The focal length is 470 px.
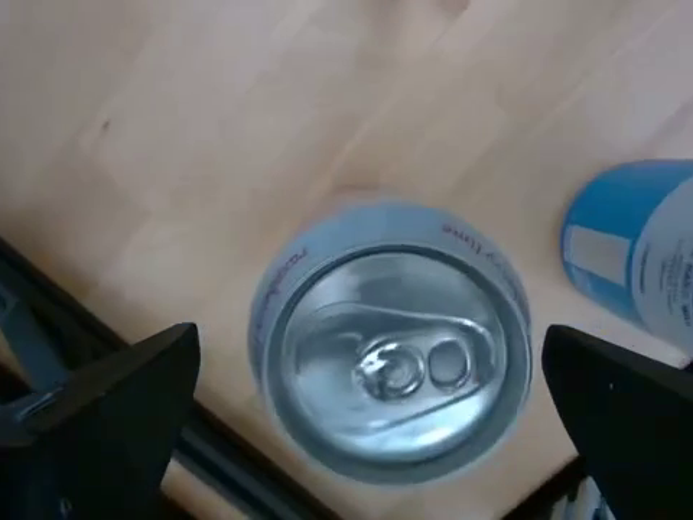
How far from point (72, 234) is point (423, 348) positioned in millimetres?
188

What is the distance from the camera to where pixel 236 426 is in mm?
236

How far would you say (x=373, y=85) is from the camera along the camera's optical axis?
0.664 feet

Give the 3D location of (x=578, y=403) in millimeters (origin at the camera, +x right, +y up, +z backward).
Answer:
(45, -28, -93)

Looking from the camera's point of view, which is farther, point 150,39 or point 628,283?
point 150,39

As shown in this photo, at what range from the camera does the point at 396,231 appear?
0.097 m

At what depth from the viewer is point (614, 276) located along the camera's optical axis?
0.171 m

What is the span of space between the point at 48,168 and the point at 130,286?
67 mm

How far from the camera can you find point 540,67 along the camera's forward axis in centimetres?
20.2

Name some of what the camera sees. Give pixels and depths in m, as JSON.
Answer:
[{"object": "blue-and-white cylinder", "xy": [683, 247], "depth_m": 0.139}]

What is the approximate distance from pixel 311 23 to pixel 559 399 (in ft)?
0.563

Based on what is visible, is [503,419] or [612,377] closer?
[612,377]

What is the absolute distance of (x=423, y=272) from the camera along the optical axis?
98 millimetres

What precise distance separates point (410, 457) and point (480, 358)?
0.027 metres

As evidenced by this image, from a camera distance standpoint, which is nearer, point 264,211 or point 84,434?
point 84,434

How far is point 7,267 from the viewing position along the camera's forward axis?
7.81 inches

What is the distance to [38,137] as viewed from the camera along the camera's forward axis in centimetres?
20.5

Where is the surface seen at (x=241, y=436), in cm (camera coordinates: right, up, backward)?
(-5.4, -9.1, -23.6)
